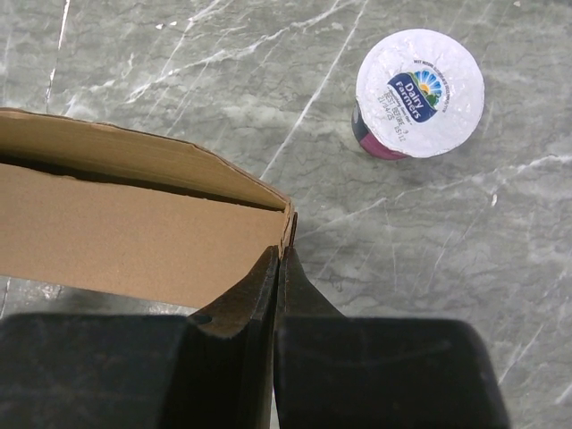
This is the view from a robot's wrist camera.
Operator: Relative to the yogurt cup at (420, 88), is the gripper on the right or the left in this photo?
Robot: left
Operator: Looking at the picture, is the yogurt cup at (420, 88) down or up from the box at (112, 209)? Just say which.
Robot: up
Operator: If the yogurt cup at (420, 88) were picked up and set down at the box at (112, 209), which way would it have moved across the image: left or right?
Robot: left
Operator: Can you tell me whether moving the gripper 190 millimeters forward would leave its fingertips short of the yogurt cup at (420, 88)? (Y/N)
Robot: N
